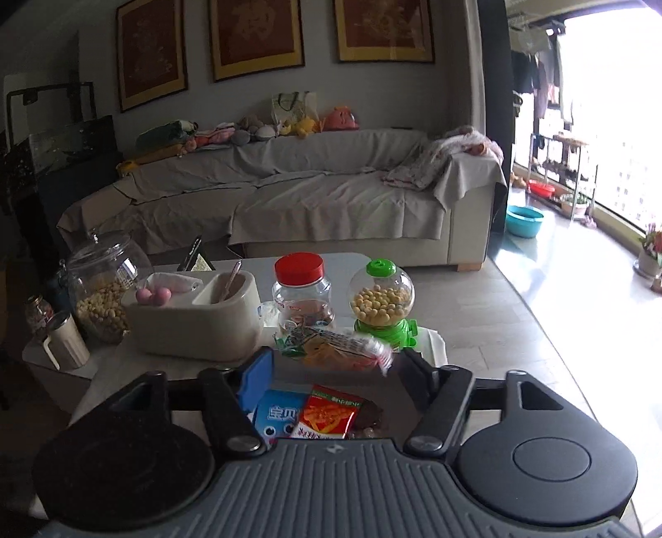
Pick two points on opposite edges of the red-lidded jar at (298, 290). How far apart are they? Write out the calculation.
True span ≈ 7.9 cm
Edge pixels: (272, 295), (330, 285)
Span in the image = √((330 − 272)² + (295 − 285)²) = 59 px
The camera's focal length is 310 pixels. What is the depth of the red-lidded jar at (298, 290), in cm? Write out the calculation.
Distance = focal length × true span / span in the image = 310 × 7.9 / 59 = 41.5 cm
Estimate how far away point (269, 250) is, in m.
1.551
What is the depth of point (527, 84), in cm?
182.8
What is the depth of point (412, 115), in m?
1.882
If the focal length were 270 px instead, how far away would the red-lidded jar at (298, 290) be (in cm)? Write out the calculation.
Distance = focal length × true span / span in the image = 270 × 7.9 / 59 = 36.2 cm
